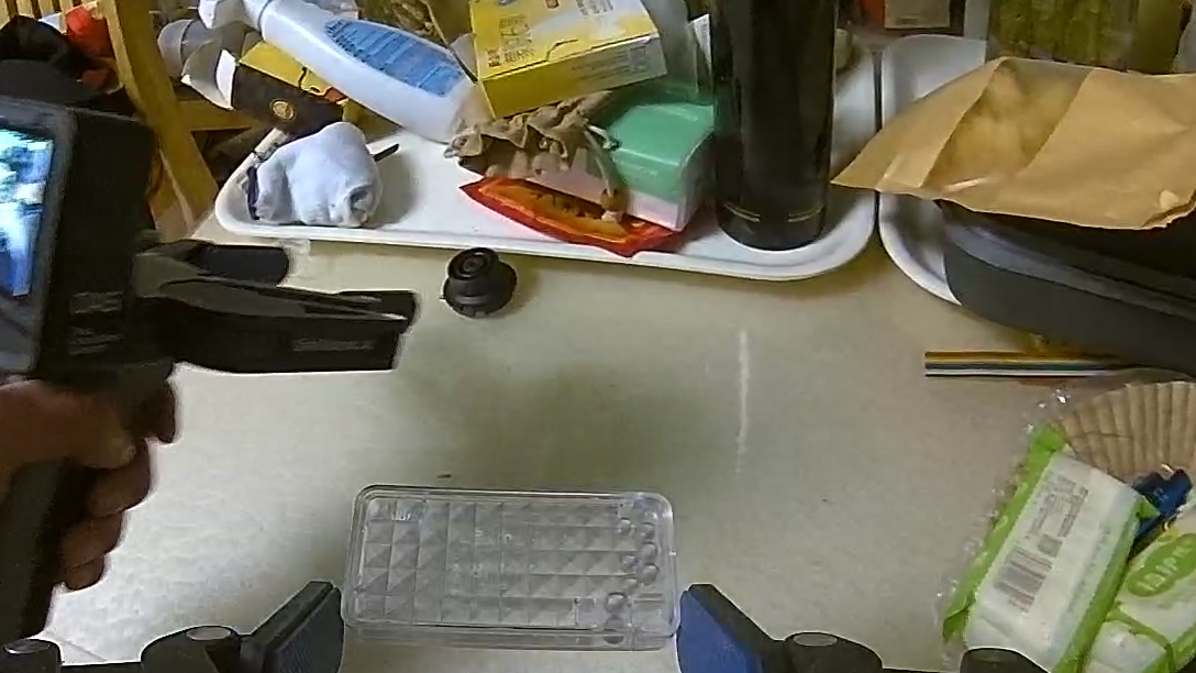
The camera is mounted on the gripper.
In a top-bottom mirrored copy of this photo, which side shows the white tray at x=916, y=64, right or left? right
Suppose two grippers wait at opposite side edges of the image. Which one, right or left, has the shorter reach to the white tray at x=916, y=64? right
